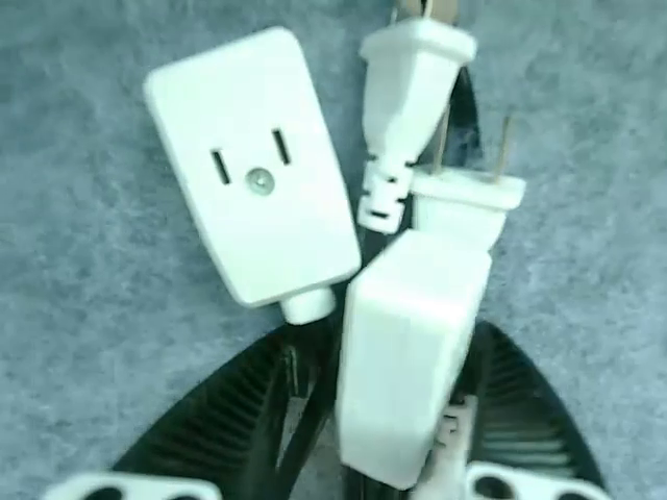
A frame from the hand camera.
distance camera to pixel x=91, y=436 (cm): 12.1
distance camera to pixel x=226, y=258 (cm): 9.1
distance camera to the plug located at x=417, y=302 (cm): 8.0
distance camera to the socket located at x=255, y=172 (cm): 8.8
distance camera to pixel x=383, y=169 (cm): 9.1
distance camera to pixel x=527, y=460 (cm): 7.8
